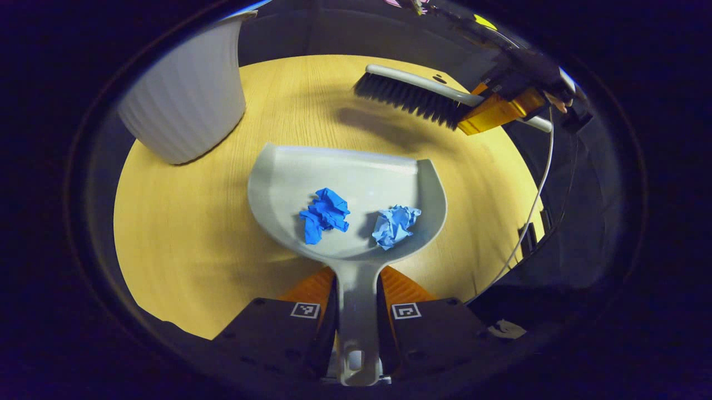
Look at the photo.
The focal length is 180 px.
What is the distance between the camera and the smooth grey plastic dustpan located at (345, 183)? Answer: 6.8 inches
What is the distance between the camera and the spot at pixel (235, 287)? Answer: 5.1 inches
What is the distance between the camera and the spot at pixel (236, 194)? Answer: 6.2 inches
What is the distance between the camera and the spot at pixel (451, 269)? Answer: 7.1 inches
